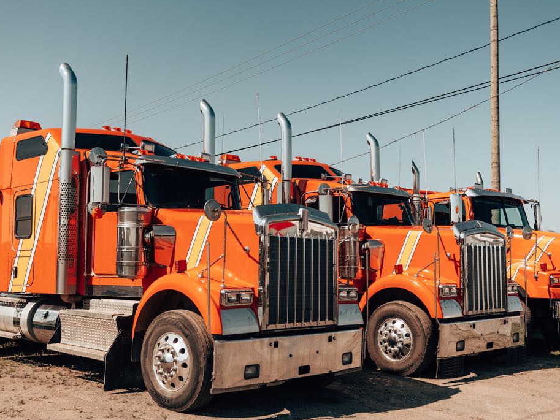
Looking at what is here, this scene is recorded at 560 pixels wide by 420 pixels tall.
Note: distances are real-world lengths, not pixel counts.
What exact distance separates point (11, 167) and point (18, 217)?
815 millimetres

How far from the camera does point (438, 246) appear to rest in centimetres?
918

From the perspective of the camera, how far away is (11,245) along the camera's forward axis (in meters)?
9.48

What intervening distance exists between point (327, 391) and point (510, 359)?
362 cm

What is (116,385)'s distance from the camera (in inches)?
285

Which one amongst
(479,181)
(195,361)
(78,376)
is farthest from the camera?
(479,181)

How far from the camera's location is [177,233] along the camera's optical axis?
23.9 feet

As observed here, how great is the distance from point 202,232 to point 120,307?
149 cm

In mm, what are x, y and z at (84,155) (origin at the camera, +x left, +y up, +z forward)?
(2644, 739, 8486)

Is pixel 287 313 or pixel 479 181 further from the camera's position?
pixel 479 181

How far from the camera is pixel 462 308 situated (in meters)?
8.77

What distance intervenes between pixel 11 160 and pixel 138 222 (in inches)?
139

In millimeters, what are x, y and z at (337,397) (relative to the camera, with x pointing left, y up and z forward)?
(-677, -2224, 7428)

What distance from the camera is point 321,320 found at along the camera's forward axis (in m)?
6.83

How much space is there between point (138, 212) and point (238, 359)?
225 cm

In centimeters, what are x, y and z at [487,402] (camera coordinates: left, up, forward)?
(-243, -226, 736)

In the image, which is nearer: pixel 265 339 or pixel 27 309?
pixel 265 339

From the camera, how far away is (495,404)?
722 cm

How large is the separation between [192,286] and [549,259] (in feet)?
23.4

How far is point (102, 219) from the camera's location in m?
8.00

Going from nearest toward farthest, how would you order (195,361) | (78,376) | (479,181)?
(195,361)
(78,376)
(479,181)

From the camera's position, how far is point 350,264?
8846 millimetres

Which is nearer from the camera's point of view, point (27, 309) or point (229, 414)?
point (229, 414)
